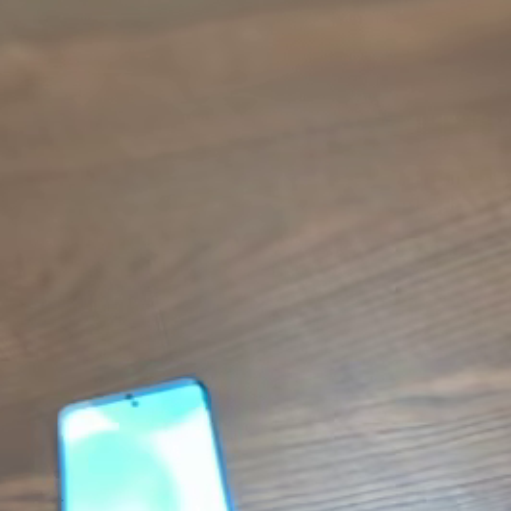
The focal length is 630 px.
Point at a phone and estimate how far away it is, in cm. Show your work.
Pixel: (146, 510)
Edge pixels: (60, 475), (223, 469)
Span in the image = √((223 − 60)² + (475 − 469)²) = 163 px
Actual span ≈ 7.8 cm
Distance from the camera = focal length × actual span / span in the image = 630 × 7.8 / 163 = 30.1 cm
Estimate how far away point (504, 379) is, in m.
0.332
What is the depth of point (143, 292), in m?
0.367
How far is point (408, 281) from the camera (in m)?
0.373
